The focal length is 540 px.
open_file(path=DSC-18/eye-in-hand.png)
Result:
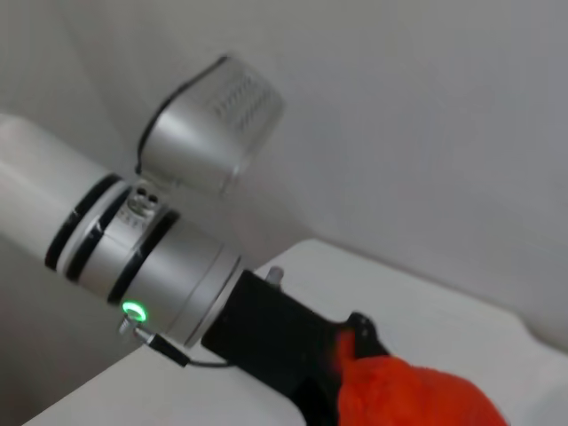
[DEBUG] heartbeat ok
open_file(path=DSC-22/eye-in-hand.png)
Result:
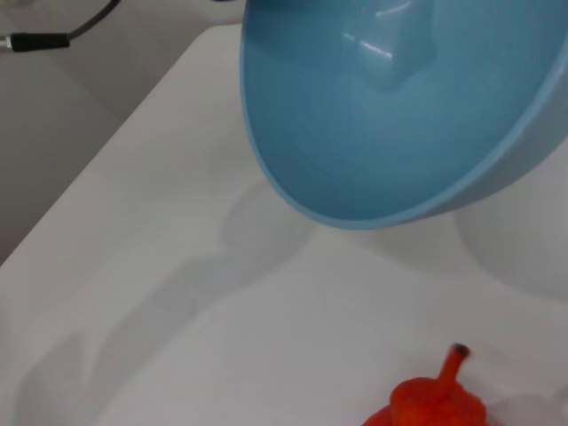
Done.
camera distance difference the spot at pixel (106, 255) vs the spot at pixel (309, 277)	154 millimeters
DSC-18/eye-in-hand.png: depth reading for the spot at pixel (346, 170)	634 millimeters
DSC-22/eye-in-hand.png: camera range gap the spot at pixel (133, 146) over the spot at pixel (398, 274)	300 millimeters
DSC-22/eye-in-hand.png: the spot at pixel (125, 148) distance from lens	619 millimeters
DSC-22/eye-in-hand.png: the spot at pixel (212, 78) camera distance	612 millimeters
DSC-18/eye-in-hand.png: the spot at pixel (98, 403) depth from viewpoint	639 millimeters
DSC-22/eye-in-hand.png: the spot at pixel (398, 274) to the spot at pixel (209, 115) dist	319 millimeters
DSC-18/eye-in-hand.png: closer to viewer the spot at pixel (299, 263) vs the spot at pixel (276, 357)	The spot at pixel (276, 357)
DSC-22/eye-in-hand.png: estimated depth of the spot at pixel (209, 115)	560 millimeters
